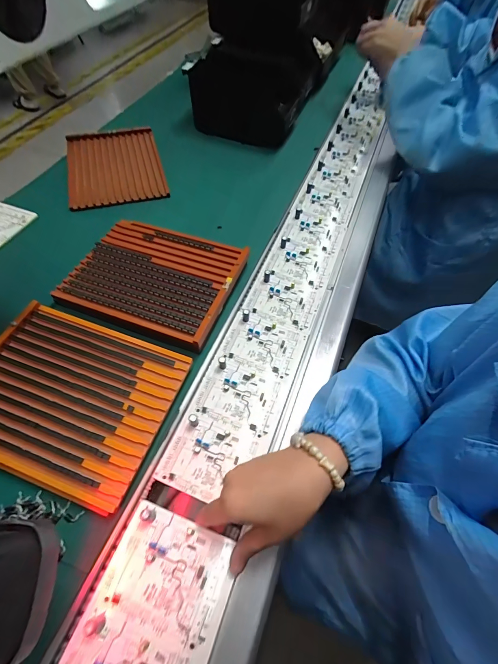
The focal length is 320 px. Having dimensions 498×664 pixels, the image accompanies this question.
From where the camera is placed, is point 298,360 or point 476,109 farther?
point 476,109

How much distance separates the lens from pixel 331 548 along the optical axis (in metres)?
0.447

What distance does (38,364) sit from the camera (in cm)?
38.7

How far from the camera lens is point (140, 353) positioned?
40.0 cm

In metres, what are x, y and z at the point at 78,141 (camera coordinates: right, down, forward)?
(-0.377, -0.420, 0.695)

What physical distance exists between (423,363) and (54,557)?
1.221 feet

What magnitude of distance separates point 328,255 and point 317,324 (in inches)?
5.86

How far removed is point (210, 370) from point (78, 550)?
23.7 cm

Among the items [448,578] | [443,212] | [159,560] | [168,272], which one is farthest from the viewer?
[443,212]

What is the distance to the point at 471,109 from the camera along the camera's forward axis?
57.2 centimetres

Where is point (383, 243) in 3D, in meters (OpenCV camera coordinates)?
(0.370, -0.243, 0.878)

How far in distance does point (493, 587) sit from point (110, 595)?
0.298 m

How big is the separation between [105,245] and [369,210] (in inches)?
19.48

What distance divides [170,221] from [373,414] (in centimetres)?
85.9

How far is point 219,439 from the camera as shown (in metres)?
0.385

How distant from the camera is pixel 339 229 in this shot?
59.9cm

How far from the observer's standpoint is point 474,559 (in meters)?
0.199

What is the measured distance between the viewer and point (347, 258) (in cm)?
55.4

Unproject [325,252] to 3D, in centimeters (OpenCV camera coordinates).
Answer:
(13.6, -14.2, 56.6)

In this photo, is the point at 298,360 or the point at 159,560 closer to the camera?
the point at 159,560

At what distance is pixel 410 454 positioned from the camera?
0.305 m

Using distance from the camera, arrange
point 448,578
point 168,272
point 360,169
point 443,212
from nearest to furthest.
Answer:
1. point 448,578
2. point 168,272
3. point 360,169
4. point 443,212

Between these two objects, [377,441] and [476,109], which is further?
[476,109]
